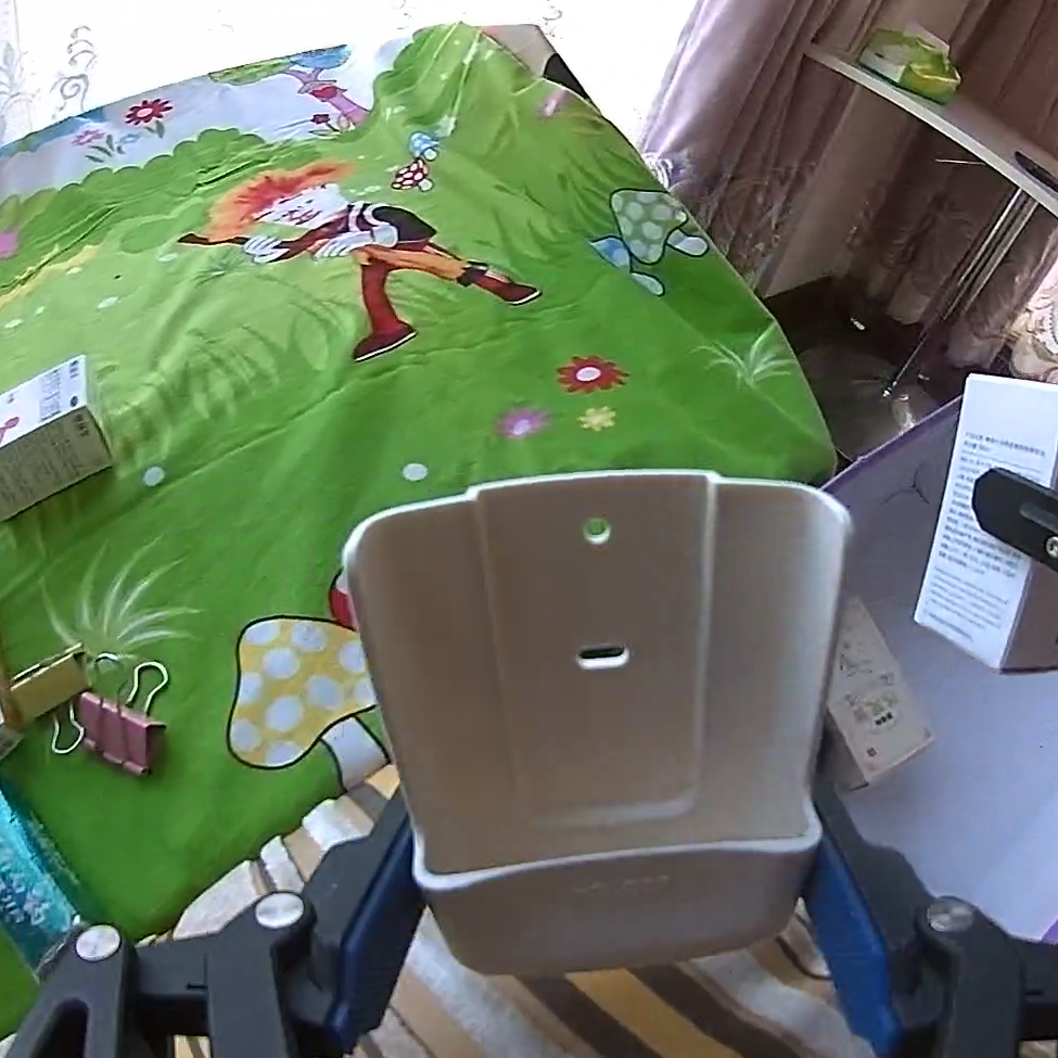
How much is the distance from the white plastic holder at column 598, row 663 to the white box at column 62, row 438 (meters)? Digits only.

0.27

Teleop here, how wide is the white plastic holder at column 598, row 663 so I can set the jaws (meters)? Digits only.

0.06

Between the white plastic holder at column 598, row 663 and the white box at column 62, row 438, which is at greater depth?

white box

